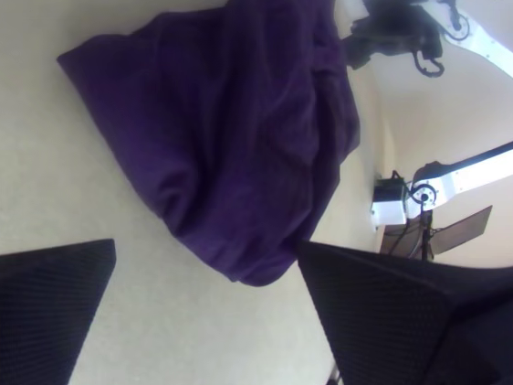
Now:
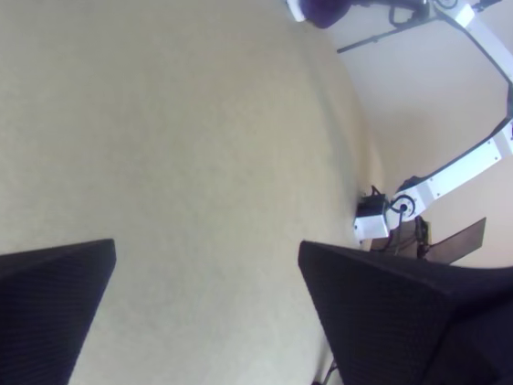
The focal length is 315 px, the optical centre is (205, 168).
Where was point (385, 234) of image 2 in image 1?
[403, 221]
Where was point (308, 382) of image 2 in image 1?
[324, 381]
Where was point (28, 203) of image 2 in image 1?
[4, 207]
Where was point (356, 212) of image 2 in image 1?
[373, 196]
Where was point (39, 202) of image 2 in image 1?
[19, 205]
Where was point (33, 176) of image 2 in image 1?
[9, 167]
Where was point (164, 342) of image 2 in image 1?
[184, 365]
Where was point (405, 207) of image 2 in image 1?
[426, 197]
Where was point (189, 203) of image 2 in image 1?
hidden
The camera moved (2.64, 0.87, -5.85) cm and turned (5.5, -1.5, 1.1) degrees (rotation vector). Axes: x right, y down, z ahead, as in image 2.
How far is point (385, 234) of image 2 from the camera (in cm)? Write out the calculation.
Match in image 1: (403, 221)
Lens distortion: too large to triangulate
Estimated depth ≈ 50.8 cm
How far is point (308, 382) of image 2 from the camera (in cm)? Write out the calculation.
Match in image 1: (324, 381)
Lens distortion: too large to triangulate
Estimated depth ≈ 36.3 cm
